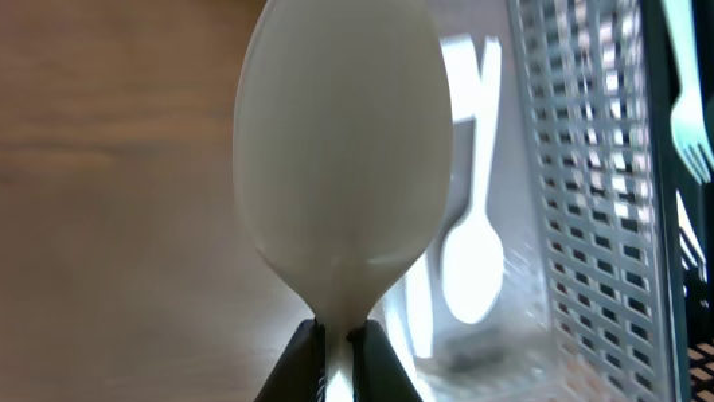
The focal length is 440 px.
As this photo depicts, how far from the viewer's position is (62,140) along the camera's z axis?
0.793 feet

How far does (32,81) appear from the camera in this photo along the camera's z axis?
0.234 metres

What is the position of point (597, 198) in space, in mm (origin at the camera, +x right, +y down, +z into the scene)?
(122, -2, 228)

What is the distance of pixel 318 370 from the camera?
0.072 m

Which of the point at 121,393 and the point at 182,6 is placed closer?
the point at 182,6

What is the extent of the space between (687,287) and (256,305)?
0.277 meters

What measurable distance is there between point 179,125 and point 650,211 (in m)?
0.244

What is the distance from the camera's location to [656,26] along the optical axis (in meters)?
0.180

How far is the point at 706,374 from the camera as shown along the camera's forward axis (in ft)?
0.876

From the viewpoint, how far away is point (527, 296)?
29.3 centimetres

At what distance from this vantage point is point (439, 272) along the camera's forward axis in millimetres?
283

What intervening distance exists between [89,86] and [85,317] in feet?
0.459

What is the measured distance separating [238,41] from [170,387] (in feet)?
0.721

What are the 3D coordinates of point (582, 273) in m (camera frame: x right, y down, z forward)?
(0.127, 0.041, 0.253)

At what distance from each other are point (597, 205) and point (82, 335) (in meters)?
0.305

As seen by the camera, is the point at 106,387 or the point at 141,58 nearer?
the point at 141,58

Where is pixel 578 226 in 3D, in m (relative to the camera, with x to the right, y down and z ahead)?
(0.122, 0.014, 0.247)

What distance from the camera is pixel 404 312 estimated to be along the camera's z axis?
28.5 centimetres

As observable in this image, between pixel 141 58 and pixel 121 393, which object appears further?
pixel 121 393

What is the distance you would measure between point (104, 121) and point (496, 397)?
306 millimetres

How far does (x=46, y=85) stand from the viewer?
0.773 ft
